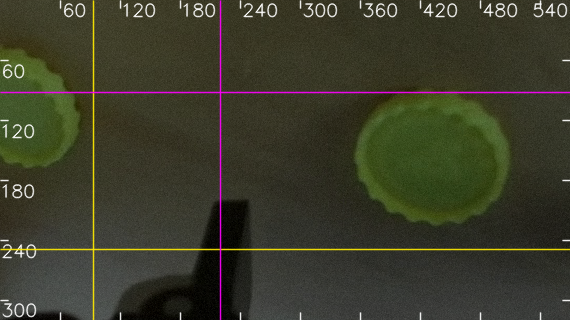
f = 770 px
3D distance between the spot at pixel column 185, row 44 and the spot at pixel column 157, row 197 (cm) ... 4.9
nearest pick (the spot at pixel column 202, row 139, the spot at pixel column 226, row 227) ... spot at pixel column 226, row 227
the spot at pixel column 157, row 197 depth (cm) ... 19.9
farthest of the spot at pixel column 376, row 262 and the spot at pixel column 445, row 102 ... spot at pixel column 376, row 262
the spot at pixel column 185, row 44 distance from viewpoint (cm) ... 16.7
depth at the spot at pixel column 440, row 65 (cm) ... 15.3
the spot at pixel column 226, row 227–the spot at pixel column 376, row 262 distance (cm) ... 6.1
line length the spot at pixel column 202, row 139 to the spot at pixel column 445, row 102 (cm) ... 6.0
